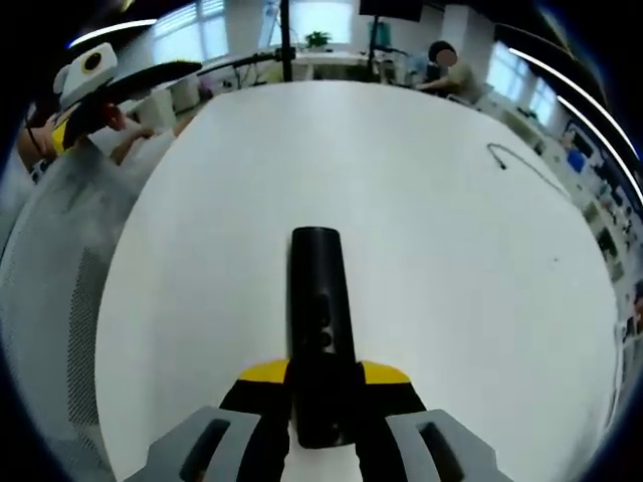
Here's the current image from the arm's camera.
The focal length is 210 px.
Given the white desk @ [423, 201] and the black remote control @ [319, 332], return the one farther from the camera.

It's the white desk.

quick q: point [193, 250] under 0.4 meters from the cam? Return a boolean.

true

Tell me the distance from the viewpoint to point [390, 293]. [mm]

155 millimeters.

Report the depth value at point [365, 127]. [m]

I'd say 0.301 meters.

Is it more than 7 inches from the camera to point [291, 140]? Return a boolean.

true

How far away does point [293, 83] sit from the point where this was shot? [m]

I'd estimate 0.485 meters.

